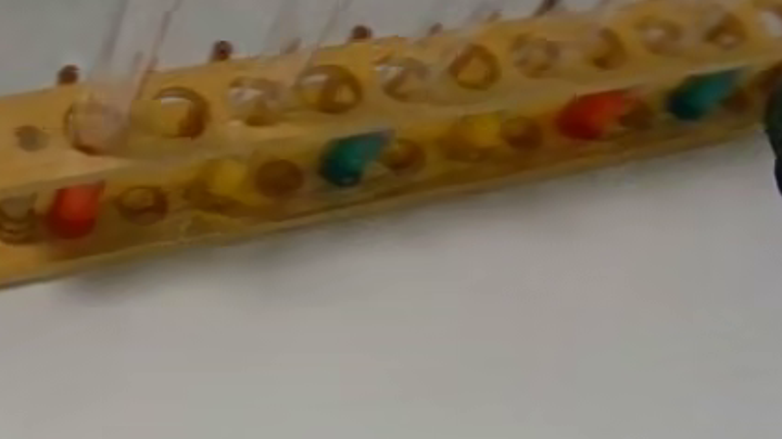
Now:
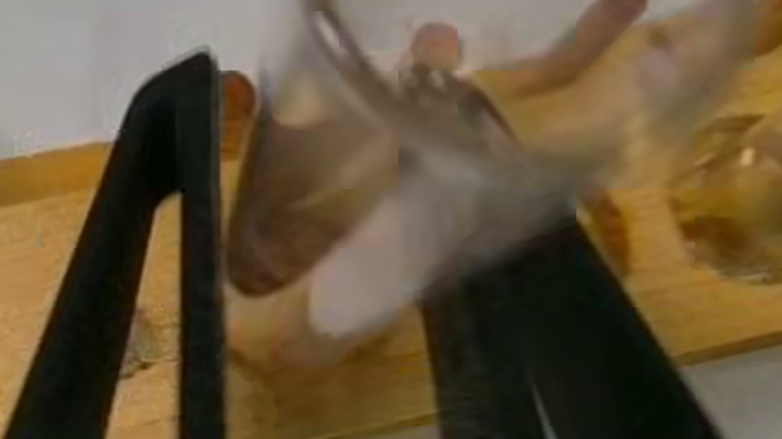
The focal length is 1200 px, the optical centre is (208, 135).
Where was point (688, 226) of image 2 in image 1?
[232, 113]
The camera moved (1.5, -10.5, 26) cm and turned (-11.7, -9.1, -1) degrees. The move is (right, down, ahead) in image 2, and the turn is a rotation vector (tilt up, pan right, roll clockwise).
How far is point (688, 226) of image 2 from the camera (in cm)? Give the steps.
Match in image 1: (232, 113)
Lens distortion: small
With the camera's turn undone = (232, 113) rotated by (11.7, 9.1, 1) degrees = (431, -137)
Disparity in y = -137 - 226 = -363 px
Pixels from centre = -137 - 135 = -272 px
Depth = (focal length · move down - pixels from centre · move ahead) / disparity = (1200 · (-10.5) - (-272) · 26) / (-363) = (-12600 - (-7072)) / (-363) = -5528 / (-363) = 15.2 cm
